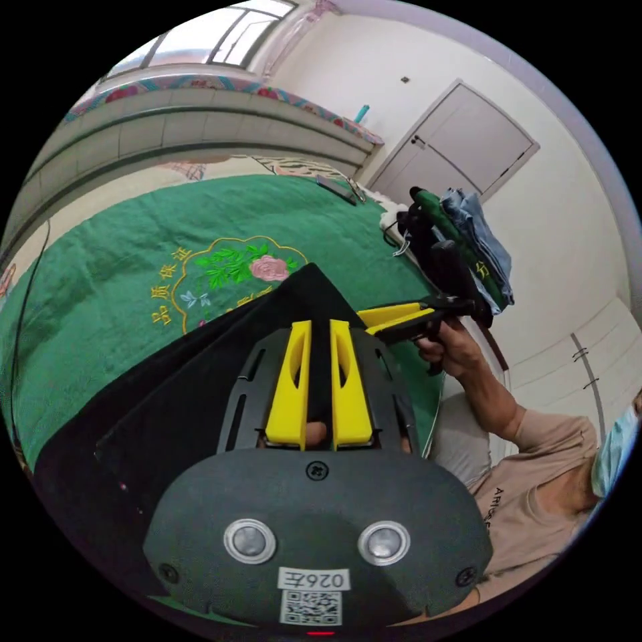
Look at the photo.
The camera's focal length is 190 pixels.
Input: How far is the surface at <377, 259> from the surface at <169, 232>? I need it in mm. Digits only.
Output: 467
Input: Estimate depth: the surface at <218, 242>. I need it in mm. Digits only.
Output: 267
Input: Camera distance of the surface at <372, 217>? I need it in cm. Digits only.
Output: 61.9
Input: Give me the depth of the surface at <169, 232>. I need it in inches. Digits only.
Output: 8.8
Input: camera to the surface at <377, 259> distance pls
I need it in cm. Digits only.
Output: 47.1
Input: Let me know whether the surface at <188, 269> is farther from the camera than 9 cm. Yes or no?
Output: yes
